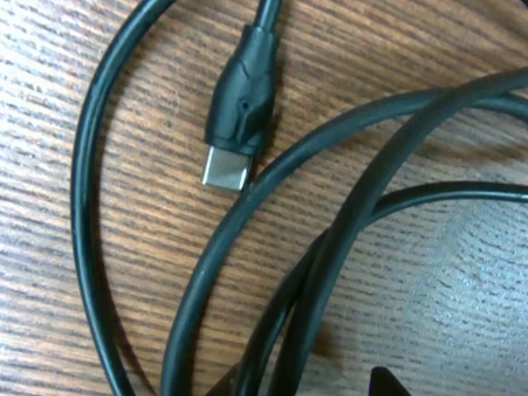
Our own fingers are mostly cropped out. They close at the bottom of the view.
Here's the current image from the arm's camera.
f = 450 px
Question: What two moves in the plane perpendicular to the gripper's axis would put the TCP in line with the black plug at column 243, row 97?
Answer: 12 mm left, then 59 mm up.

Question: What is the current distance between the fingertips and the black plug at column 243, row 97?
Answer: 61 mm.

